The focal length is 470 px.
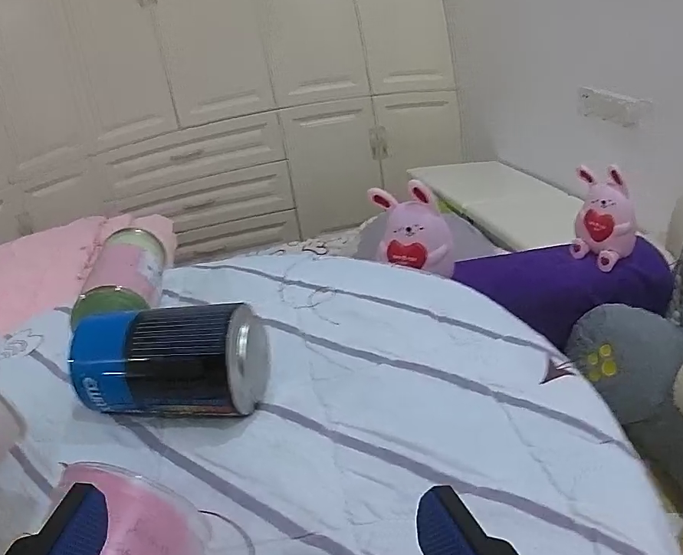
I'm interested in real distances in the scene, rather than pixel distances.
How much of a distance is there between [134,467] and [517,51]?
65.86 inches

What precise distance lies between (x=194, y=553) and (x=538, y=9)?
160.1cm

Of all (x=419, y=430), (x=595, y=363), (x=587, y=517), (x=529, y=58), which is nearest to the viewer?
(x=587, y=517)

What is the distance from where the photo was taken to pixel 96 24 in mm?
1516

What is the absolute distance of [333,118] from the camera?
6.256 ft

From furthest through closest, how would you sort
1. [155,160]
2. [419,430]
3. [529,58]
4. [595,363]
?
[155,160], [529,58], [595,363], [419,430]

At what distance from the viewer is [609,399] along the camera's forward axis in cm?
59.6

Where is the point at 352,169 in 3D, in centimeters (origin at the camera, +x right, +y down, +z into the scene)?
(5.9, -46.5, 201.1)

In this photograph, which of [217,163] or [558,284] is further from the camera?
[217,163]

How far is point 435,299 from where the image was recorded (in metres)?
0.351

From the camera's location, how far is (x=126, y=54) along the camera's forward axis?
1.602 meters

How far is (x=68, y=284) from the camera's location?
0.956m

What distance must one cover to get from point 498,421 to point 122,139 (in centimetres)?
189.5

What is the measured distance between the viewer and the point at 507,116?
162.9cm

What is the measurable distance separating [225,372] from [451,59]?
2037 millimetres

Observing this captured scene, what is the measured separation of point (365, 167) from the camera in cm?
201.8

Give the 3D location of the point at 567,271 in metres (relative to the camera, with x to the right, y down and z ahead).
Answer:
(0.352, -0.023, 0.679)

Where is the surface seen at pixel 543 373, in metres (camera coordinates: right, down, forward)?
(0.124, 0.052, 0.265)

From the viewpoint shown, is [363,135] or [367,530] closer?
[367,530]

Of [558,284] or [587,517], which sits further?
[558,284]

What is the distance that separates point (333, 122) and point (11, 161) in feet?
4.512

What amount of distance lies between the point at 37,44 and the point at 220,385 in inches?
77.73

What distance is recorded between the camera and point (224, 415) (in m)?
0.250
